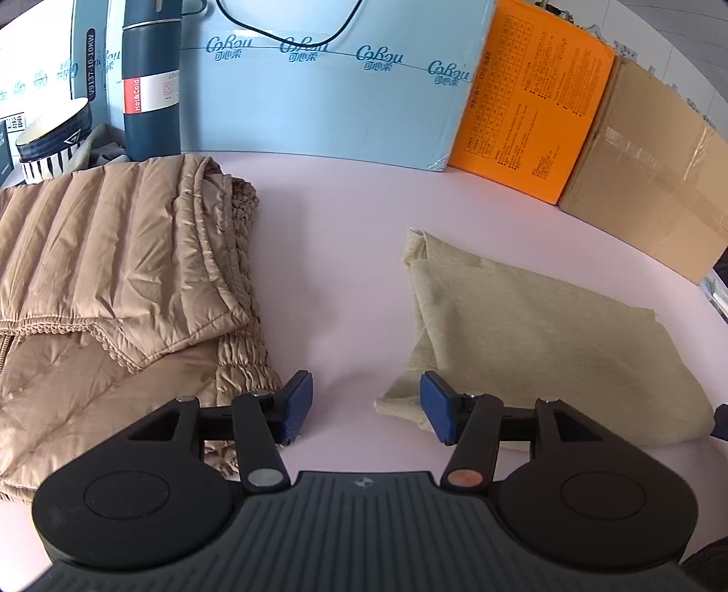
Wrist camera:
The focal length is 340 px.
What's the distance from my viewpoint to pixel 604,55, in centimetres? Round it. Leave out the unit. 29
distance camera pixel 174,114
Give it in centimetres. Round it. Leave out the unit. 28
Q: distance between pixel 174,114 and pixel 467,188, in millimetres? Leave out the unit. 373
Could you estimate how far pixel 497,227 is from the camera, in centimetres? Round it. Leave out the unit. 36
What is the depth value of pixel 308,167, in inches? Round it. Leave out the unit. 15
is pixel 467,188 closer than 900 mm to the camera yes
